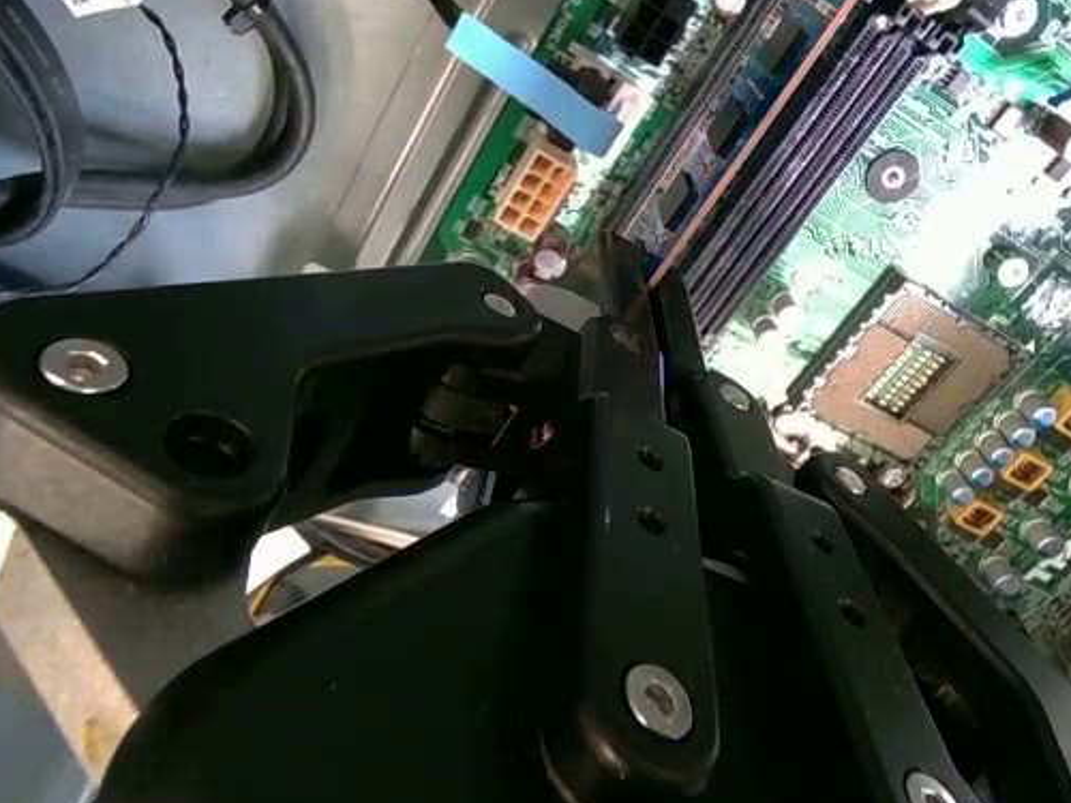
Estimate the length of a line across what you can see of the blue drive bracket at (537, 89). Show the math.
Actual size ~ 3.5 cm
Edge pixels: (455, 29), (611, 143)
Size in the image = sqrt((611 - 455)**2 + (143 - 29)**2) = 193 px
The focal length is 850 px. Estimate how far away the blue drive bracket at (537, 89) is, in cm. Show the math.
Depth = focal length * actual size / size in the image = 850 * 3.5 / 193 = 15.4 cm
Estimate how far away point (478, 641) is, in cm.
7.0
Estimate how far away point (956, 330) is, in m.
0.204
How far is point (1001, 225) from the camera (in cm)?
19.2
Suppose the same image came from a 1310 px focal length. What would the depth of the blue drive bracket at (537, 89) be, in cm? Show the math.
Depth = focal length * actual size / size in the image = 1310 * 3.5 / 193 = 23.8 cm
